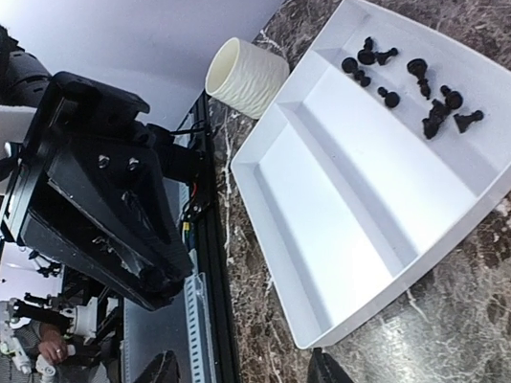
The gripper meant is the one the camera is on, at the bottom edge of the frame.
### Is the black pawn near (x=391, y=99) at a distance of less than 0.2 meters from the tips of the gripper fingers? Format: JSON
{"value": false}

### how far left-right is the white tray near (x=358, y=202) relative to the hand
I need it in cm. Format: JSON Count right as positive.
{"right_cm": 10.4}

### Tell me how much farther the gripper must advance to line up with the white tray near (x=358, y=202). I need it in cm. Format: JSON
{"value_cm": 19.4}

